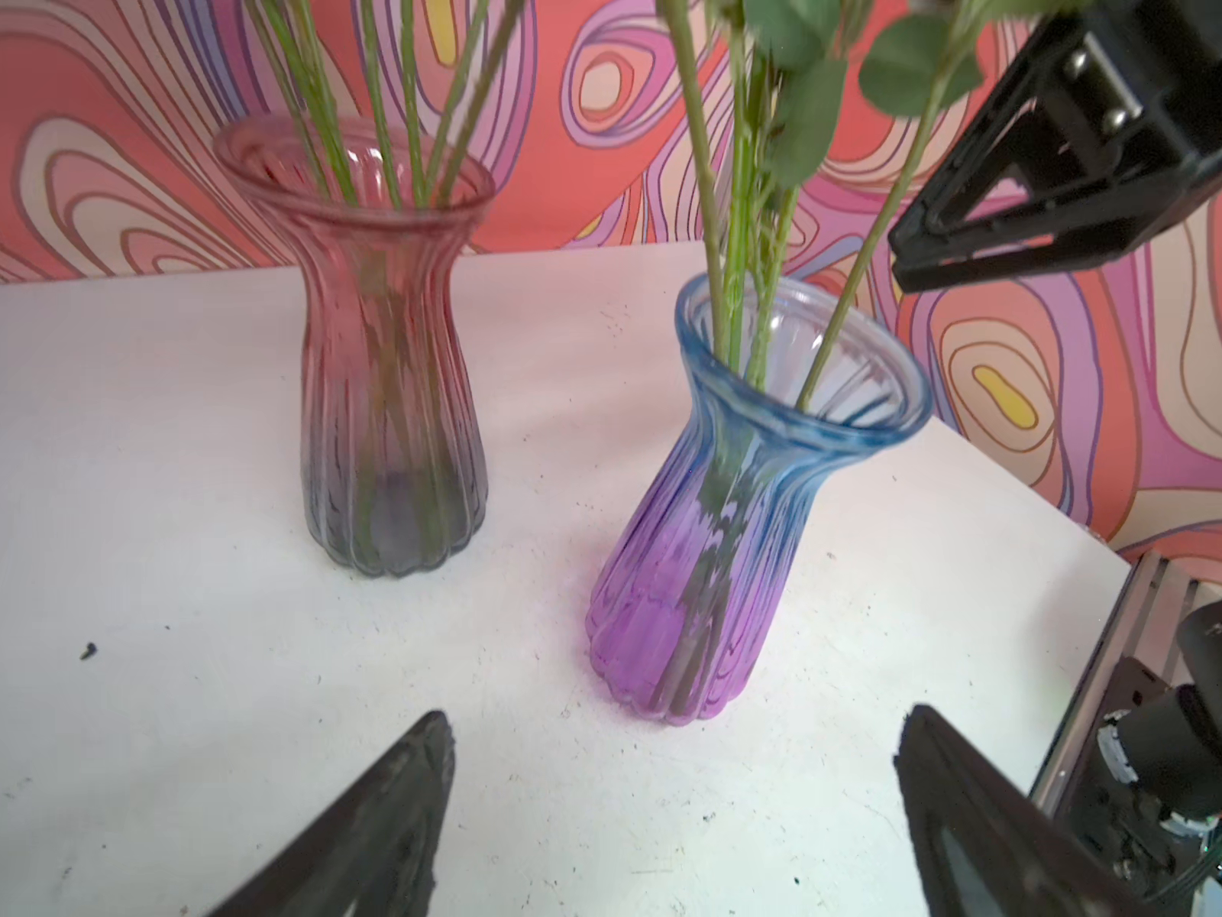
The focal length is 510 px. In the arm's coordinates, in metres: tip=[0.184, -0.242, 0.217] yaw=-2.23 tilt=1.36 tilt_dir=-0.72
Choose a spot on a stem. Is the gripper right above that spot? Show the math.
Stem: pixel (716, 272)
Going straight down, the gripper lands: below the image
Error right in the image ≈ 0.008 m
Error up in the image ≈ 0.129 m
Image right, in the arm's axes = (cos(yaw), sin(yaw)) = (cos(-2.23), sin(-2.23)) = (-0.612, -0.790)
Image up, in the arm's axes = (-sin(yaw), cos(yaw)) = (0.790, -0.612)
Move = error right × image right + error up × image up = 0.008 × (-0.612, -0.790) + 0.129 × (0.790, -0.612) = (0.097, -0.085) m
Goal = tip + move = (0.184, -0.242) + (0.097, -0.085) = (0.281, -0.327) m
Length of the move = √(0.097² + (-0.085)²) = 0.129 m
Lined up (within 0.02 m)? 0.129 ≥ 0.02, so no
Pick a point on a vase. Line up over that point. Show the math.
Vase: pixel (395, 485)
Going straight down, the gripper lands: below the image
Error right in the image ≈ -0.114 m
Error up in the image ≈ 0.162 m
Image right, in the arm's axes = (cos(yaw), sin(yaw)) = (cos(-2.23), sin(-2.23)) = (-0.612, -0.790)
Image up, in the arm's axes = (-sin(yaw), cos(yaw)) = (0.790, -0.612)
Move = error right × image right + error up × image up = -0.114 × (-0.612, -0.790) + 0.162 × (0.790, -0.612) = (0.198, -0.009) m
Goal = tip + move = (0.184, -0.242) + (0.198, -0.009) = (0.382, -0.251) m
Length of the move = √(0.198² + (-0.009)²) = 0.198 m
Lined up already (within 0.02 m)? 0.198 ≥ 0.02, so no
